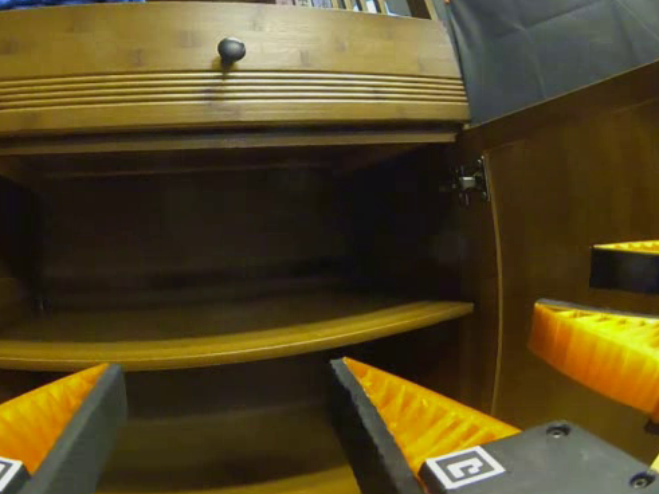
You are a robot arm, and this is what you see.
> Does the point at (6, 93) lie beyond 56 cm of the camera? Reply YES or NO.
NO
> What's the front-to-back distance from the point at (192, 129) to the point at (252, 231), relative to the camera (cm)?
39.7
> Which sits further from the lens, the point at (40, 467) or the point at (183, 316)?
point at (183, 316)
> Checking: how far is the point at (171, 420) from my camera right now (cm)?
77.2
